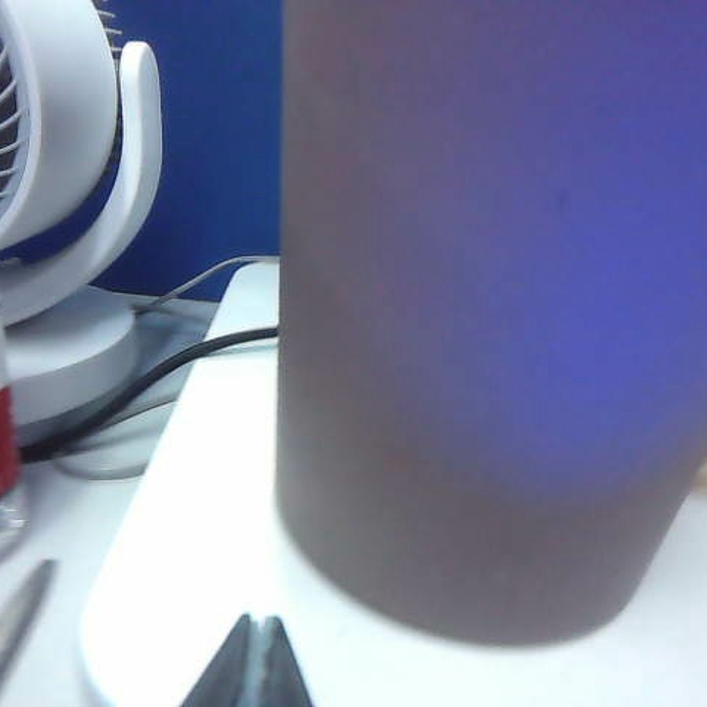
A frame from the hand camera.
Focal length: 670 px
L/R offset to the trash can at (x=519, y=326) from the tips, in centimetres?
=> Right 6.3 cm.
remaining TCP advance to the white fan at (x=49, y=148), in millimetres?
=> Approx. 284 mm.
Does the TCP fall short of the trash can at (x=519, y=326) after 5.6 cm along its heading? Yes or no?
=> Yes.
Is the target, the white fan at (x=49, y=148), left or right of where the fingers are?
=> Left.
